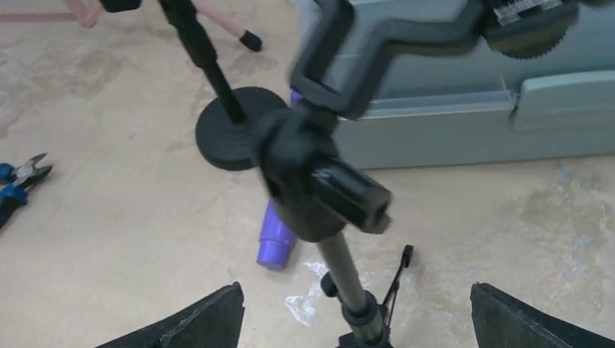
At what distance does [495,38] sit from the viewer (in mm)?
80

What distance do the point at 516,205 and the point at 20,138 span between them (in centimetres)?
58.5

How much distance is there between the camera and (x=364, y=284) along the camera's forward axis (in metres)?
0.390

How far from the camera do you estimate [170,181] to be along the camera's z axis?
498 millimetres

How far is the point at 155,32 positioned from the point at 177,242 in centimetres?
33.6

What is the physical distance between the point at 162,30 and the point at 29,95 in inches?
7.49

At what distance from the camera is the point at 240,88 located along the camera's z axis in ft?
1.730

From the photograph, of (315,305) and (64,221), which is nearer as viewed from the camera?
(315,305)

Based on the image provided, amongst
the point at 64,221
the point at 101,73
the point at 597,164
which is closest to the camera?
the point at 597,164

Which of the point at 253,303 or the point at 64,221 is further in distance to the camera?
the point at 64,221

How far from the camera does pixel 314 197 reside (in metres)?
0.100

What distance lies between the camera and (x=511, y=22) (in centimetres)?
7.8

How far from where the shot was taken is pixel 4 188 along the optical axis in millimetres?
513

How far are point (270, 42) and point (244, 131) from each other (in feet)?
0.522

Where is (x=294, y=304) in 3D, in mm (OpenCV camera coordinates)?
(-11, 118, 395)

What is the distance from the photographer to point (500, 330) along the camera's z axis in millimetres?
108

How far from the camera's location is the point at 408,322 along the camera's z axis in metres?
0.363

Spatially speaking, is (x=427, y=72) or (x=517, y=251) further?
(x=517, y=251)

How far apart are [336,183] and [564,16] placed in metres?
0.054

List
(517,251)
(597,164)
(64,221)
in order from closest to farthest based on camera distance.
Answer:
1. (517,251)
2. (597,164)
3. (64,221)

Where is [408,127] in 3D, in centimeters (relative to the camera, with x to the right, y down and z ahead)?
(8.5, -3.9, 36.0)

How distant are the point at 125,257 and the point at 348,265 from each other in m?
0.360

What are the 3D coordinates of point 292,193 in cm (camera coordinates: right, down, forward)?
(-0.3, 0.5, 10.3)
